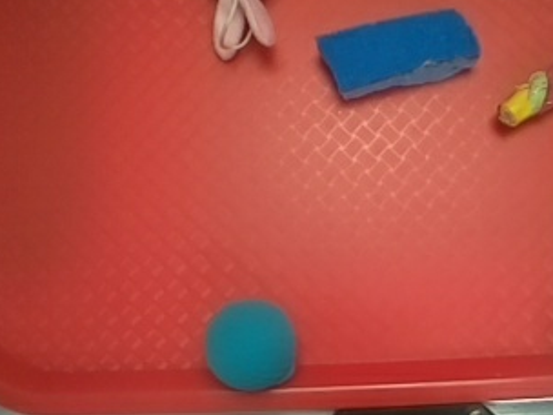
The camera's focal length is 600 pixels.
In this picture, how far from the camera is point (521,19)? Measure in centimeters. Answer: 29.6 centimeters
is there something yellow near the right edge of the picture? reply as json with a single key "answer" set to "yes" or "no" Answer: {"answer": "yes"}
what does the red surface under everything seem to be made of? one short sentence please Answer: it seems to be made of textured plastic.
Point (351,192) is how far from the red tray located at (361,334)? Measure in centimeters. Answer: 7.0 centimeters
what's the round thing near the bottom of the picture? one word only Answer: ball
